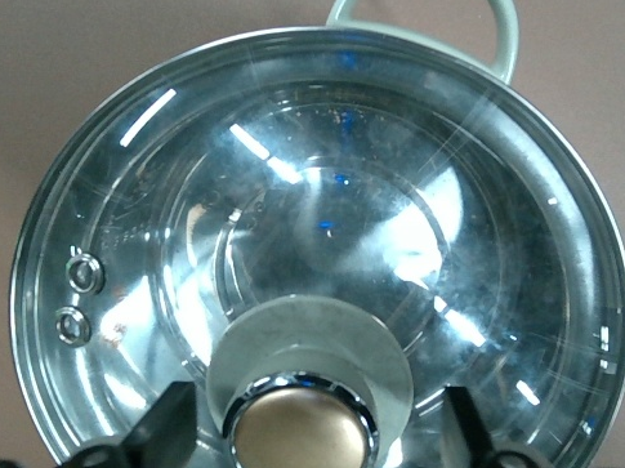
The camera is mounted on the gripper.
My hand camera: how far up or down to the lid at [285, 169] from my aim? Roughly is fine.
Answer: Approximately 0.08m up.
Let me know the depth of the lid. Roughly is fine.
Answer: The lid sits about 0.21m away.
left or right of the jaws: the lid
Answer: The lid? left.
